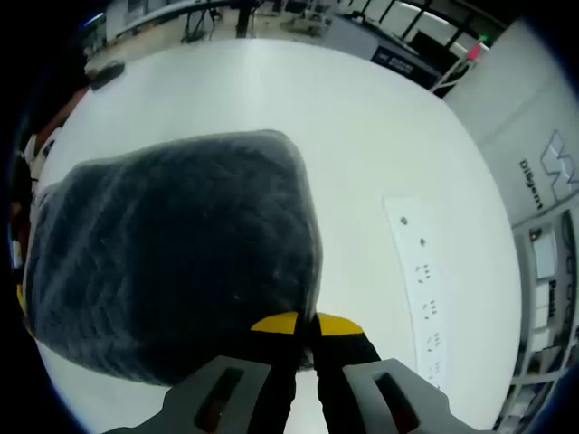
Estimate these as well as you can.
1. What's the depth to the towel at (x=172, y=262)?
About 10.8 centimetres.
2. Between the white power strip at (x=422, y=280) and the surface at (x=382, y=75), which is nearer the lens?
The white power strip at (x=422, y=280).
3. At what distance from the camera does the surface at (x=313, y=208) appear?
About 15.9 centimetres.
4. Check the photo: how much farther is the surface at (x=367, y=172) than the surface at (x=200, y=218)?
About 6.8 centimetres.
